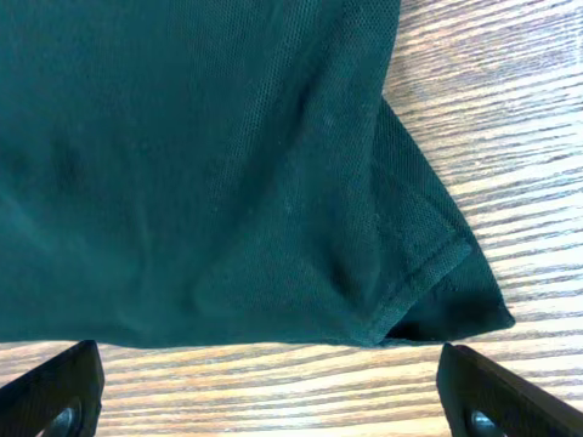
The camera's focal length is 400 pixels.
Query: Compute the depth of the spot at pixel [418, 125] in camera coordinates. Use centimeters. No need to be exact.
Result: 13 cm
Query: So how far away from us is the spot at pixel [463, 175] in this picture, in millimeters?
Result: 128 mm
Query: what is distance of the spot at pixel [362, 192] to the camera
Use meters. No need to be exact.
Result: 0.14 m
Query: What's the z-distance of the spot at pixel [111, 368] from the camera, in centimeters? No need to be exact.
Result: 21 cm
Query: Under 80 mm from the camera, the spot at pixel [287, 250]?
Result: Nope
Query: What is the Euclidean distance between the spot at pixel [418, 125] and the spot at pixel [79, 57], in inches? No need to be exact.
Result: 5 in
